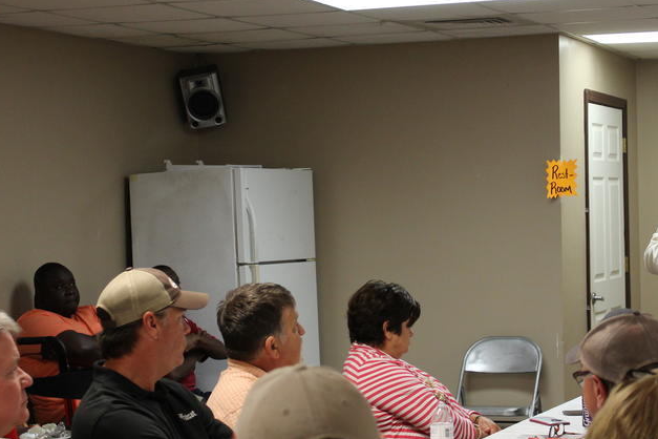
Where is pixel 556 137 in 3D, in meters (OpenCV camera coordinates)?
(1.42, -0.51, 7.06)

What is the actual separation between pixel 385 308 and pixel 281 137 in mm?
3898

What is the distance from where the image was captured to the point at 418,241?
7.51 m

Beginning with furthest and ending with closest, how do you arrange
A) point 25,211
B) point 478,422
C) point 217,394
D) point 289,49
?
point 289,49 > point 25,211 > point 478,422 > point 217,394

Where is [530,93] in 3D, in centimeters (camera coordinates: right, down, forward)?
(127, -79, 714)

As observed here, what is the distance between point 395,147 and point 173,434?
4644 millimetres

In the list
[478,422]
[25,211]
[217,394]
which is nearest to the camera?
[217,394]

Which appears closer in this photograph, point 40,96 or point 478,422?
point 478,422

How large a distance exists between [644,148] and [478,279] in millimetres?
2185

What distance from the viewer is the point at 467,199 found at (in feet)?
24.2

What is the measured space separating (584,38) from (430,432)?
4.39 m

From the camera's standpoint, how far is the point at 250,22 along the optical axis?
6433mm

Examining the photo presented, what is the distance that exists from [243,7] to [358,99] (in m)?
1.87

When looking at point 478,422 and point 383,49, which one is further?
point 383,49

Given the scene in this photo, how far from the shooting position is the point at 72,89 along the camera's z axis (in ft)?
22.6

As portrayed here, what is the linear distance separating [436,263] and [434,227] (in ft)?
0.77

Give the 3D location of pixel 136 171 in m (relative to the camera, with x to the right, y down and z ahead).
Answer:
(-1.24, -0.31, 7.43)

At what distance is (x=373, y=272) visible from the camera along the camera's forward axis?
25.1 ft

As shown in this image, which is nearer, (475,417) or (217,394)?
(217,394)

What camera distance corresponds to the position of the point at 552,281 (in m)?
7.11

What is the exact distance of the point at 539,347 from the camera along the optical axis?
7147mm

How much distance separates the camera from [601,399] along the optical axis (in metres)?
2.55

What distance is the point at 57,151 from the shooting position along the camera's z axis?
22.2 ft
